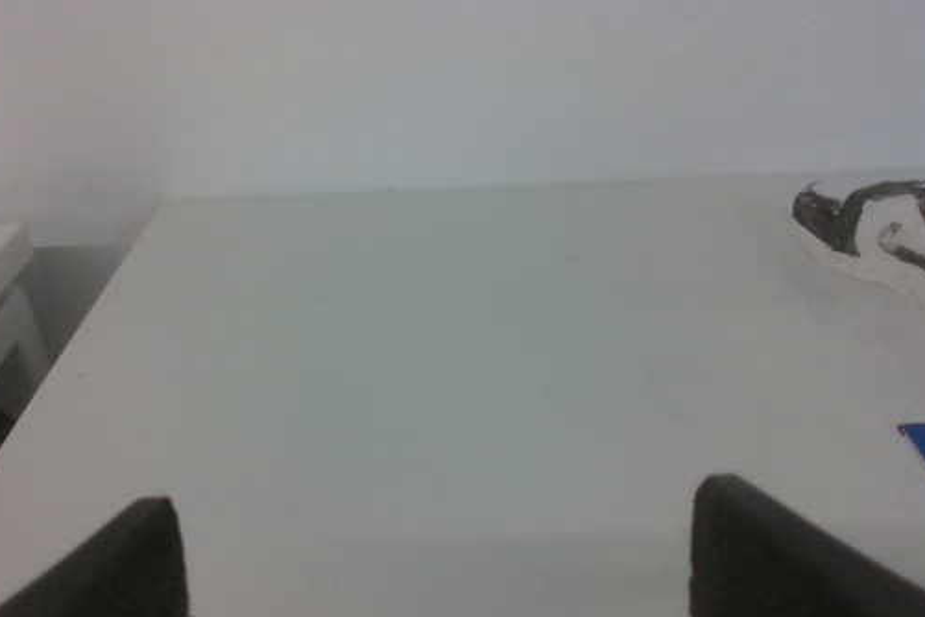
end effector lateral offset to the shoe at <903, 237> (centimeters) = right by 25.7
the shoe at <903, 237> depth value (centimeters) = 44.9
